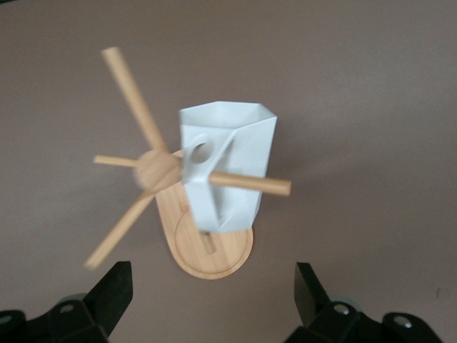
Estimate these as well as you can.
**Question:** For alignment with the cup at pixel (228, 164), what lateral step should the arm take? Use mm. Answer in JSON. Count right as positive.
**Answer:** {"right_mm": 9}

